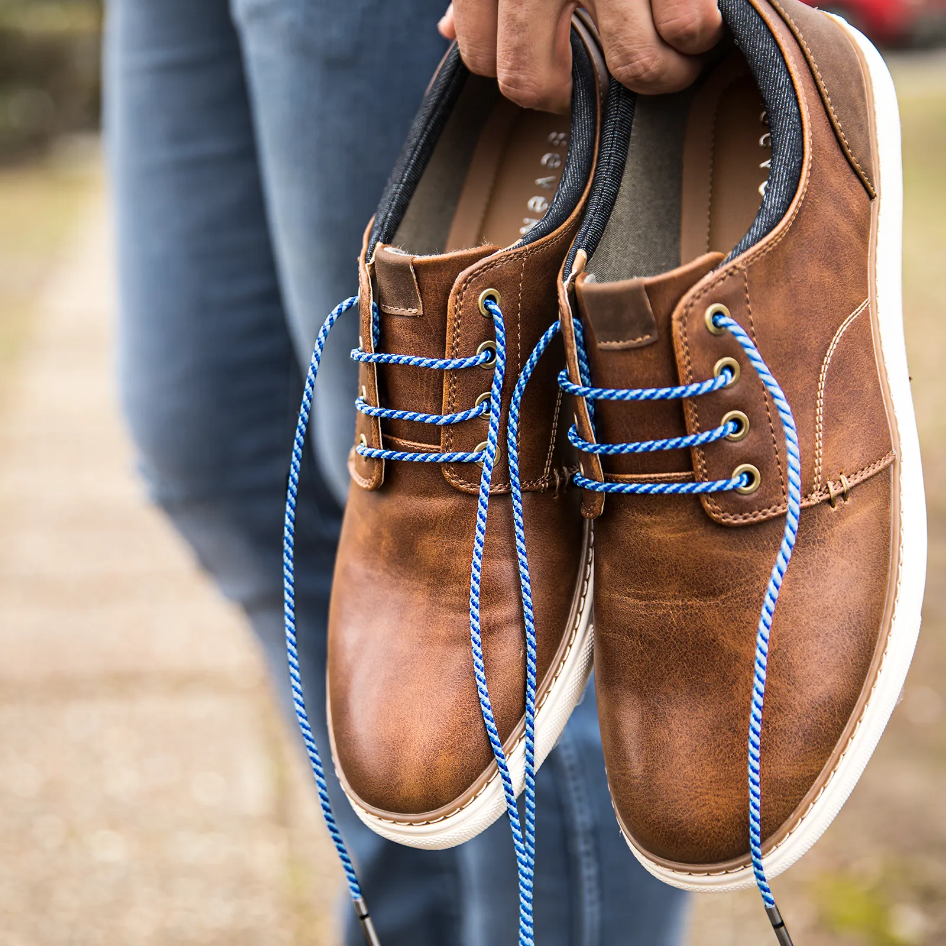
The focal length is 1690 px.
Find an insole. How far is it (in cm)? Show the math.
Pixel: (723, 161)
Edge pixels: (710, 250), (737, 53)
Apparent span = √((737 − 710)² + (250 − 53)²) = 199 px
Actual span ≈ 7.1 cm
Depth = focal length × actual span / apparent span = 1690 × 7.1 / 199 = 60.3 cm
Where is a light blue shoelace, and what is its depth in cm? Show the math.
Pixel: (710, 488)
Edge pixels: (715, 318), (786, 942)
Apparent span = √((786 − 715)² + (942 − 318)²) = 628 px
Actual span ≈ 19.4 cm
Depth = focal length × actual span / apparent span = 1690 × 19.4 / 628 = 52.2 cm
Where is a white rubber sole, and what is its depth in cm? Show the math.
Pixel: (906, 507)
Edge pixels: (780, 871), (880, 57)
Apparent span = √((880 − 780)² + (871 − 57)²) = 820 px
Actual span ≈ 26.8 cm
Depth = focal length × actual span / apparent span = 1690 × 26.8 / 820 = 55.2 cm
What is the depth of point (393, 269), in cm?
54.4
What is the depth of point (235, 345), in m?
0.748
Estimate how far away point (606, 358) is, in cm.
52.7
